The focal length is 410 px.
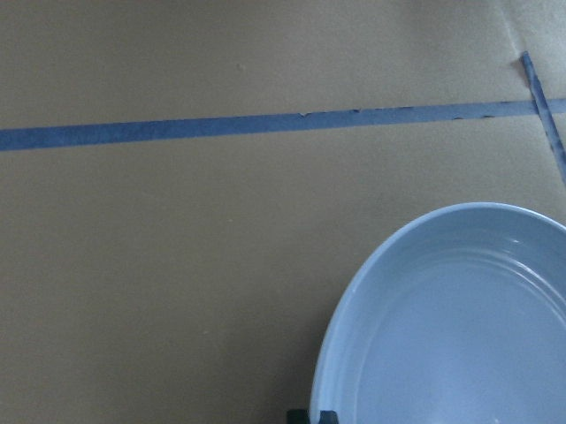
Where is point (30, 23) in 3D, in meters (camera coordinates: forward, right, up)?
(0.189, -0.117, 0.089)

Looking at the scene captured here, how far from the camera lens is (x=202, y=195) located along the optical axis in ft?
0.623

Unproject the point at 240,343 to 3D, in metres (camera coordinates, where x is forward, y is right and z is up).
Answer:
(0.177, -0.019, -0.056)

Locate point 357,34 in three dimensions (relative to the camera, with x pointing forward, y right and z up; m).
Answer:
(0.241, 0.044, 0.106)

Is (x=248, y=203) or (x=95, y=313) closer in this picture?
(x=95, y=313)

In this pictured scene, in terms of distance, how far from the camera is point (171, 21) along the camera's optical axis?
0.210m

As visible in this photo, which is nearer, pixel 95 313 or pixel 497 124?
pixel 95 313

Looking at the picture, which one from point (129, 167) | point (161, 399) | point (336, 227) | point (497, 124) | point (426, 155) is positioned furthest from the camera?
point (497, 124)

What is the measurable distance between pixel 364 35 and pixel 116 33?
13.7cm

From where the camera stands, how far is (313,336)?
18.7cm

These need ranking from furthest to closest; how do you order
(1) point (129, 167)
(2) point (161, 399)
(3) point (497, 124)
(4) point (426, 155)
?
1. (3) point (497, 124)
2. (4) point (426, 155)
3. (1) point (129, 167)
4. (2) point (161, 399)

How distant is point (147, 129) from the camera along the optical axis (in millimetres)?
191

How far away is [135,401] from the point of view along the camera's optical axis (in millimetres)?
161

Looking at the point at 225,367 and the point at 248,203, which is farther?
the point at 248,203

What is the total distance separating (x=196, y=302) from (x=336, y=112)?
12.3 centimetres

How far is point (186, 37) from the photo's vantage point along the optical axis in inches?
8.25

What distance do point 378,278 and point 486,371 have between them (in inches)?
3.06

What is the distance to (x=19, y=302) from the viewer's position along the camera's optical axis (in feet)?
0.522

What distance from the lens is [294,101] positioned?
8.54 inches

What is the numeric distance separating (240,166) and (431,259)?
102 millimetres

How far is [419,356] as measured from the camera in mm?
193

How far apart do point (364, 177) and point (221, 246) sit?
0.084 meters
